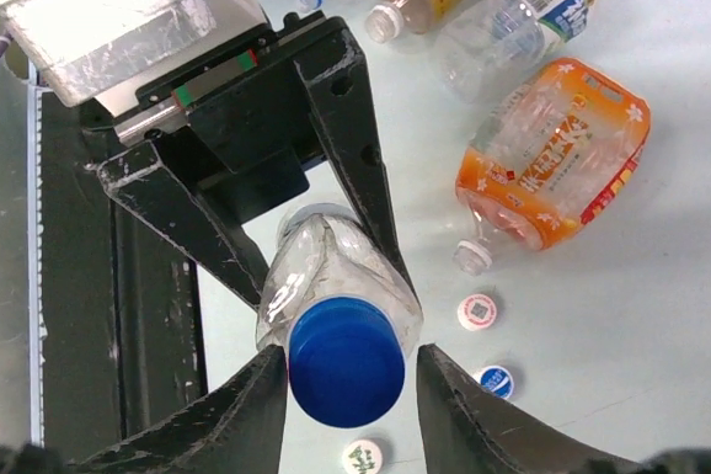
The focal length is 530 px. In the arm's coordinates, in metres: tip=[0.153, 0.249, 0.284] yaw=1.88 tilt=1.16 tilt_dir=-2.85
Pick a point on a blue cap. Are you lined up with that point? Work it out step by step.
Blue cap: at (342, 350)
Spot straight below the gripper: (350, 353)
Error right in the picture ≈ -0.003 m
Error up in the picture ≈ -0.001 m
Picture right, in the arm's axes = (cos(yaw), sin(yaw)) = (cos(1.88), sin(1.88)) = (-0.304, 0.953)
Picture up, in the arm's axes = (-sin(yaw), cos(yaw)) = (-0.953, -0.304)
Move = error right * picture right + error up * picture up = -0.003 * (-0.304, 0.953) + (-0.001) * (-0.953, -0.304) = (0.002, -0.003) m
New position = tip + move = (0.153, 0.249) + (0.002, -0.003) = (0.155, 0.246) m
Distance to move = sqrt(0.002^2 + (-0.003)^2) = 0.004 m
Lined up (within 0.02 m)? 0.004 < 0.02, so yes
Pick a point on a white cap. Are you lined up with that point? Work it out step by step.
White cap: at (361, 458)
Spot straight below the gripper: (350, 353)
Error right in the picture ≈ 0.014 m
Error up in the picture ≈ -0.037 m
Picture right, in the arm's axes = (cos(yaw), sin(yaw)) = (cos(1.88), sin(1.88)) = (-0.304, 0.953)
Picture up, in the arm's axes = (-sin(yaw), cos(yaw)) = (-0.953, -0.304)
Move = error right * picture right + error up * picture up = 0.014 * (-0.304, 0.953) + (-0.037) * (-0.953, -0.304) = (0.031, 0.025) m
New position = tip + move = (0.153, 0.249) + (0.031, 0.025) = (0.184, 0.274) m
Distance to move = sqrt(0.031^2 + 0.025^2) = 0.040 m
Lined up (within 0.02 m)? 0.040 >= 0.02, so no
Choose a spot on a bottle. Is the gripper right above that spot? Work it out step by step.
Bottle: at (338, 313)
Spot straight below the gripper: (350, 353)
Error right in the picture ≈ -0.004 m
Error up in the picture ≈ 0.008 m
Picture right, in the arm's axes = (cos(yaw), sin(yaw)) = (cos(1.88), sin(1.88)) = (-0.304, 0.953)
Picture up, in the arm's axes = (-sin(yaw), cos(yaw)) = (-0.953, -0.304)
Move = error right * picture right + error up * picture up = -0.004 * (-0.304, 0.953) + 0.008 * (-0.953, -0.304) = (-0.006, -0.006) m
New position = tip + move = (0.153, 0.249) + (-0.006, -0.006) = (0.147, 0.243) m
Distance to move = sqrt((-0.006)^2 + (-0.006)^2) = 0.008 m
Lined up (within 0.02 m)? 0.008 < 0.02, so yes
